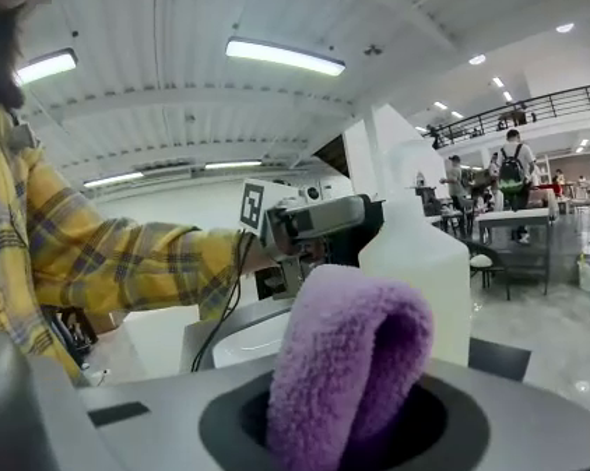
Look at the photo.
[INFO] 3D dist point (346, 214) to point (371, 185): 4.21 meters
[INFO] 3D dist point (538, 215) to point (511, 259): 0.61 meters
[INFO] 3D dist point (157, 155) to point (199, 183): 1.50 meters
